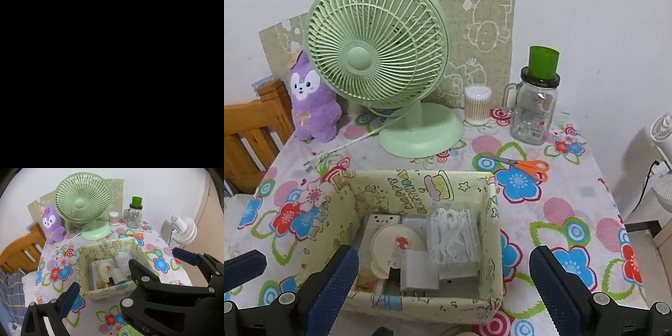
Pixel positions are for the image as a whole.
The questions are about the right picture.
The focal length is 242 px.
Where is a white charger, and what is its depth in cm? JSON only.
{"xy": [420, 272], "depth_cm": 25.9}
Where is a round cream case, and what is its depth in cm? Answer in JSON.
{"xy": [397, 246], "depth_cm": 29.0}
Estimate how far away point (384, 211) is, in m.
0.336
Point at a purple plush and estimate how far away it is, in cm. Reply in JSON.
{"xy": [312, 99], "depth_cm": 44.3}
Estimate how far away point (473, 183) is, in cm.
28.7
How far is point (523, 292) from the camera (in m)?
0.273
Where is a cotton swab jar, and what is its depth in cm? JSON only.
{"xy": [478, 105], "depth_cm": 47.3}
